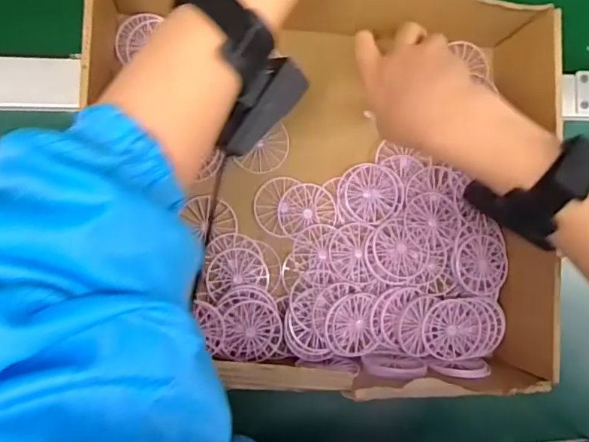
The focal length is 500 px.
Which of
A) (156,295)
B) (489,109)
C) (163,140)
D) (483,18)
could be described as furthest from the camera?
(483,18)

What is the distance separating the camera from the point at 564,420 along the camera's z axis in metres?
0.43

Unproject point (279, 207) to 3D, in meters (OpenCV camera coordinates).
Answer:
(-0.013, -0.011, 0.416)

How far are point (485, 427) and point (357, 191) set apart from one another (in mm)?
236

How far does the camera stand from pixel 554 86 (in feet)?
1.26

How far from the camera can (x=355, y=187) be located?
425 millimetres

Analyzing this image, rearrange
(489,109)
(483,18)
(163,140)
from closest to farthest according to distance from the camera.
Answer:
(163,140) < (489,109) < (483,18)

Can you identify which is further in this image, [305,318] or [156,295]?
[305,318]

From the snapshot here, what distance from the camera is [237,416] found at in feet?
1.33

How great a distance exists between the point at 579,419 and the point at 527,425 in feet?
0.14

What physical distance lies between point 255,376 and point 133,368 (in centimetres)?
15.2

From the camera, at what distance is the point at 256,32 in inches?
10.55

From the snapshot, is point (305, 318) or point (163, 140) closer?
point (163, 140)

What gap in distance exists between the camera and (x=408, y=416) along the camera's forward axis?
437 millimetres

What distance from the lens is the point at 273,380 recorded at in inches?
13.45

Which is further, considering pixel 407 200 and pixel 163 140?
pixel 407 200

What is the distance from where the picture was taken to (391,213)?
425 millimetres

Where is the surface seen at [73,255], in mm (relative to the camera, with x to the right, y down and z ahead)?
(-91, 14, 203)

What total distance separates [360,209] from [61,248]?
0.882 feet

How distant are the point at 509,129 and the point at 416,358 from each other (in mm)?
198

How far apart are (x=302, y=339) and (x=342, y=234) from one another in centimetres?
9.2

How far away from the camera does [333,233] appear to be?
1.367 feet

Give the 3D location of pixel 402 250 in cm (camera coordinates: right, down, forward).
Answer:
(9.0, 2.5, 41.8)
